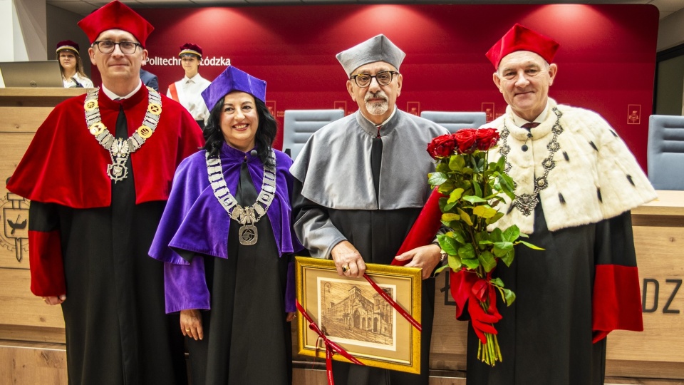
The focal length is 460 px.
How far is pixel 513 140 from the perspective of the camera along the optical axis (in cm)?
150

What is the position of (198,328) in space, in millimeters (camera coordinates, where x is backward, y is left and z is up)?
(-1595, 501, -473)

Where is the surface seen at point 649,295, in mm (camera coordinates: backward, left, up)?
(-1836, -1235, -413)

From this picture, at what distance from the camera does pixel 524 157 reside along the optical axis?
1466 mm

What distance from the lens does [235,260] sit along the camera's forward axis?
1590 mm

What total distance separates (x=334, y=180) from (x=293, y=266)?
348 millimetres

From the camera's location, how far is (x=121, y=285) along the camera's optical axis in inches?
66.6

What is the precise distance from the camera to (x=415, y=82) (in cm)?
663

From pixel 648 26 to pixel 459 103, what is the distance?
268cm

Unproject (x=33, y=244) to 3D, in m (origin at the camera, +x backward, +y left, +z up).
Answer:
(-1.69, 1.14, -0.19)

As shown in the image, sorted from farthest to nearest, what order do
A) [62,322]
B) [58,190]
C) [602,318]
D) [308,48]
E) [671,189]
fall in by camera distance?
[308,48] > [671,189] > [62,322] > [58,190] > [602,318]

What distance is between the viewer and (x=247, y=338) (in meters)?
1.58

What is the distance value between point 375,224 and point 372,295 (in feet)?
0.77

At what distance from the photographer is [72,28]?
7.89 metres

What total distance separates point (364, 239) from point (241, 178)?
491 millimetres

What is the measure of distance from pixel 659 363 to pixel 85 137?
2.48 m

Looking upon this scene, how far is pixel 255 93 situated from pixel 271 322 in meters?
0.82

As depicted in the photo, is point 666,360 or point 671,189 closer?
point 666,360

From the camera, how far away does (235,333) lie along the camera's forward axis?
5.18ft

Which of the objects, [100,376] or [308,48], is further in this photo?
[308,48]

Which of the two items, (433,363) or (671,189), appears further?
(671,189)

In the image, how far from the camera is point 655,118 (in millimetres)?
3371

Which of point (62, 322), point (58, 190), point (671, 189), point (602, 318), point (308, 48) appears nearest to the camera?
point (602, 318)
